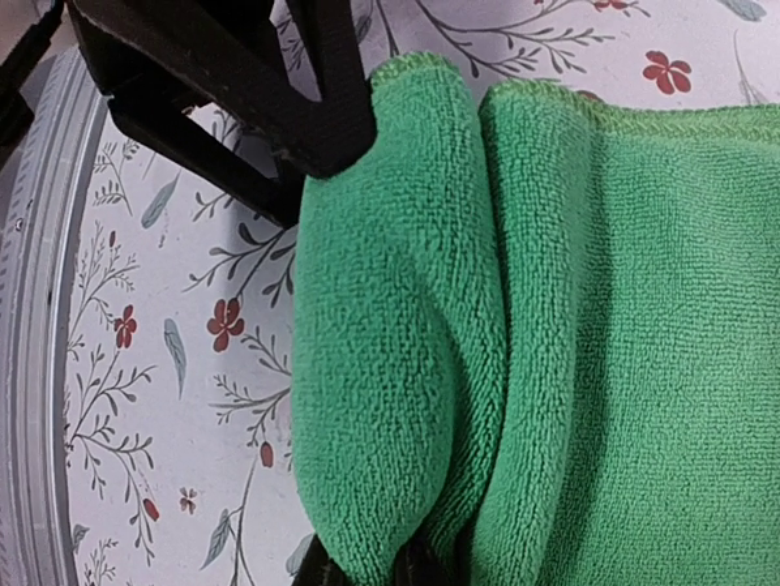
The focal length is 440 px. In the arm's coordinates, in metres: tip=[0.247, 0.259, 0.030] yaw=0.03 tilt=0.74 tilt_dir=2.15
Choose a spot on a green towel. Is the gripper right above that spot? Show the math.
Green towel: at (538, 306)
Spot straight below the gripper: (370, 537)
Error right in the picture ≈ 0.039 m
Error up in the picture ≈ 0.050 m
Picture right, in the arm's axes = (cos(yaw), sin(yaw)) = (cos(0.03), sin(0.03)) = (1.000, 0.030)
Picture up, in the arm's axes = (-sin(yaw), cos(yaw)) = (-0.030, 1.000)
Move = error right × picture right + error up × picture up = 0.039 × (1.000, 0.030) + 0.050 × (-0.030, 1.000) = (0.037, 0.051) m
New position = tip + move = (0.247, 0.259) + (0.037, 0.051) = (0.284, 0.310) m
Length of the move = √(0.037² + 0.051²) = 0.063 m
Lined up (within 0.02 m)? 0.063 ≥ 0.02, so no
